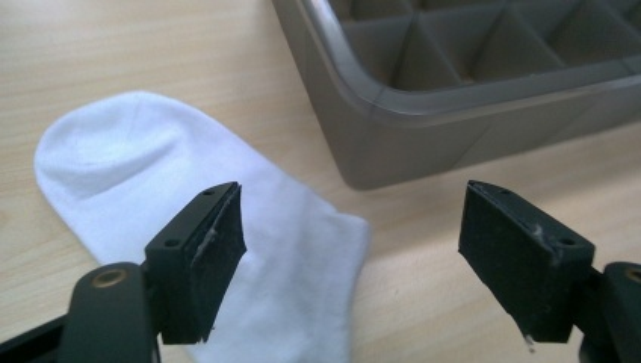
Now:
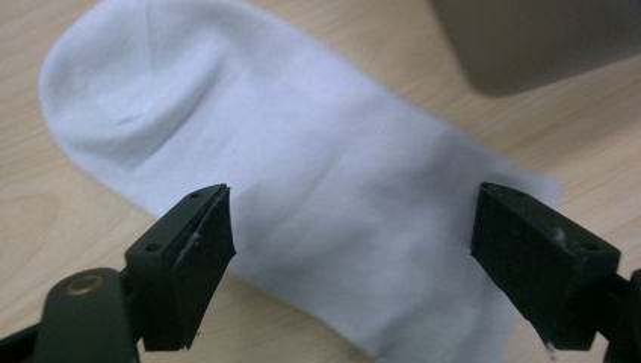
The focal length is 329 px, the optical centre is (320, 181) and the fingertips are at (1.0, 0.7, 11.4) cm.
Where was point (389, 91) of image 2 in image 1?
[291, 178]
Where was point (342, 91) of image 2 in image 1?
[252, 169]
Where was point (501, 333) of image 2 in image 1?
out of view
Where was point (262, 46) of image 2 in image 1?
[204, 136]
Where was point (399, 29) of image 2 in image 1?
[303, 143]
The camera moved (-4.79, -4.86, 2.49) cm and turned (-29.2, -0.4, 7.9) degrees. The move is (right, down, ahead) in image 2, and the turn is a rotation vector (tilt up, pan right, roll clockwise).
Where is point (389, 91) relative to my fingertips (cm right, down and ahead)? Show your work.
Match in image 1: (291, 178)
Lens distortion: small
Corrected for the turn = (291, 178) rotated by (29.2, 0.4, -7.9) degrees = (276, -1)
Parallax in x = 276 - 389 = -113 px
Pixels from centre = 276 - 320 = -44 px
Depth = (focal length * move right - pixels from centre * move ahead) / parallax = (329 * (-4.79) - (-44) * 2.49) / (-113) = (-1575.91 - (-109.56)) / (-113) = -1466.35 / (-113) = 13.0 cm
Right of the camera = (x - centre x) * depth / focal length = (389 - 320) * 13.0 / 329 = 2.7 cm
Down from the camera = (y - centre y) * depth / focal length = (91 - 181) * 13.0 / 329 = -3.6 cm
From the fingertips = (right, down, depth) - fingertips = (2.7, -3.6, 13.0) - (1.0, 0.7, 11.4) = (1.7, -4.3, 1.6) cm
If I closed now, would that point be between the fingertips? no
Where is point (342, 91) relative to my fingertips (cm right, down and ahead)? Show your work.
Match in image 1: (252, 169)
Lens distortion: small
Corrected for the turn = (252, 169) rotated by (29.2, 0.4, -7.9) degrees = (230, -6)
Parallax in x = 230 - 342 = -112 px
Pixels from centre = 230 - 320 = -90 px
Depth = (focal length * move right - pixels from centre * move ahead) / parallax = (329 * (-4.79) - (-90) * 2.49) / (-112) = (-1575.91 - (-224.1)) / (-112) = -1351.81 / (-112) = 12.1 cm
Right of the camera = (x - centre x) * depth / focal length = (342 - 320) * 12.1 / 329 = 0.8 cm
Down from the camera = (y - centre y) * depth / focal length = (91 - 181) * 12.1 / 329 = -3.3 cm
From the fingertips = (right, down, depth) - fingertips = (0.8, -3.3, 12.1) - (1.0, 0.7, 11.4) = (-0.2, -4.0, 0.7) cm
If I closed now, would that point be between the fingertips? no
